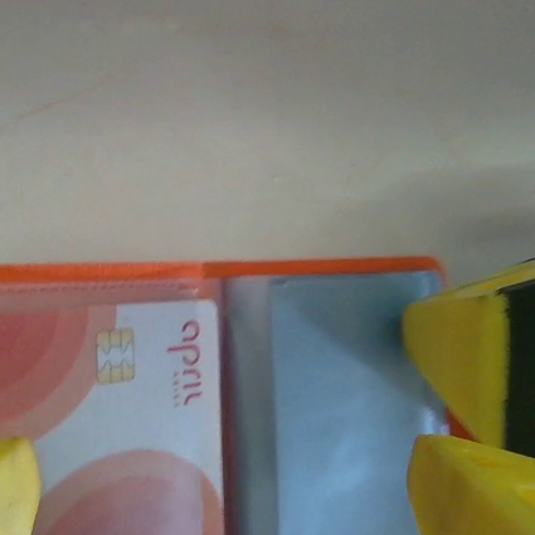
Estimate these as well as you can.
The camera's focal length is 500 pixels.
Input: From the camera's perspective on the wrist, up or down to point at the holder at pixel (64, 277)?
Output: up
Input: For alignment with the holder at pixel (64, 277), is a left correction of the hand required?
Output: yes
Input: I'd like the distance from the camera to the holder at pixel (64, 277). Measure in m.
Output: 0.119 m
